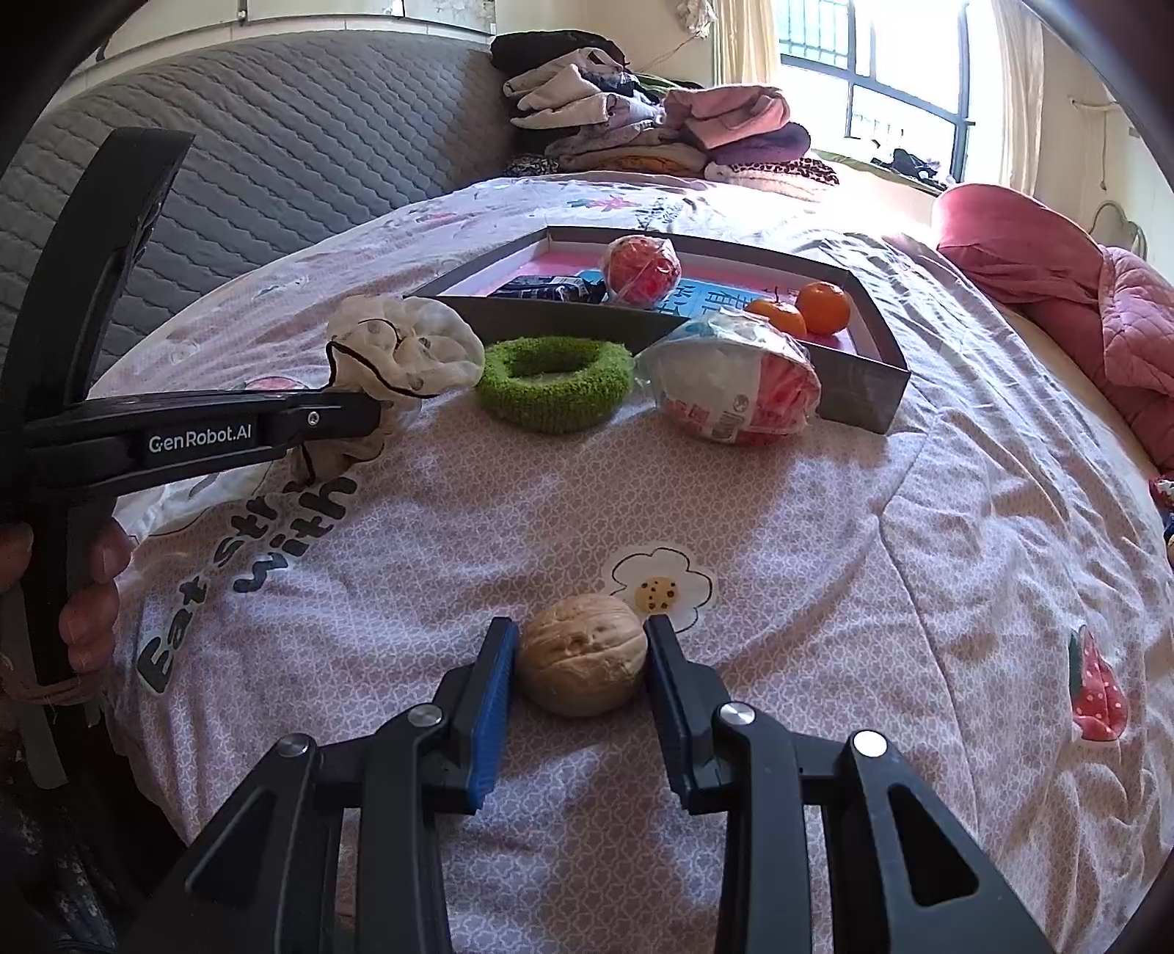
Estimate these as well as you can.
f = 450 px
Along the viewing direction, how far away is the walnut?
9.7 cm

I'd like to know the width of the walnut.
3.1 cm

